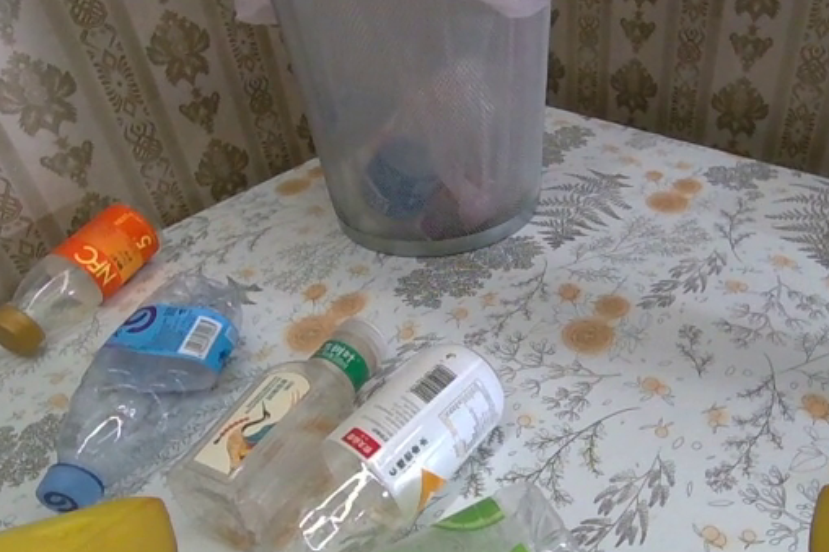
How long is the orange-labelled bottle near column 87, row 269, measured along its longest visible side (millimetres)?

154 mm

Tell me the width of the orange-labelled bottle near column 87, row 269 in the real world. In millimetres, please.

55 mm

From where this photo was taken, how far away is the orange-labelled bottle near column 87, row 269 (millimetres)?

536 mm

